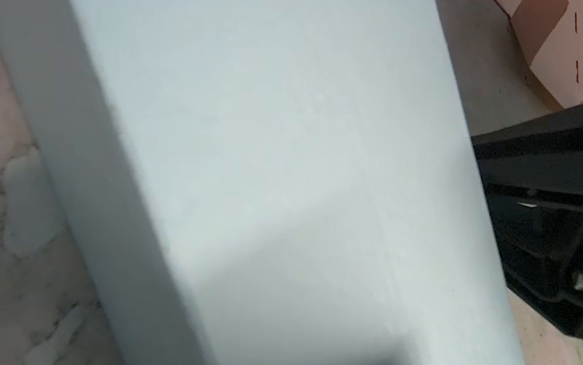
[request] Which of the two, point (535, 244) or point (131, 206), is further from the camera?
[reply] point (535, 244)
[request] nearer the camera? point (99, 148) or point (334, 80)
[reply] point (99, 148)
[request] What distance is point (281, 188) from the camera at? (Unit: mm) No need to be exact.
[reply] 81 millimetres
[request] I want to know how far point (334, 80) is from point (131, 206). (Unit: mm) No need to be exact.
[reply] 50 millimetres
